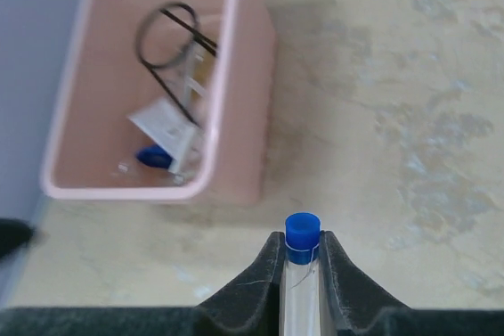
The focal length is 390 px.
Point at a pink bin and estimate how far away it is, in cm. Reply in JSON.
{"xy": [109, 86], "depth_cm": 47.2}
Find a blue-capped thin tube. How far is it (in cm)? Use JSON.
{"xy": [304, 224], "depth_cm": 13.7}
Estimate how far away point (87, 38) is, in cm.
44.6
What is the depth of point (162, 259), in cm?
50.9
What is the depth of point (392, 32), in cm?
47.0
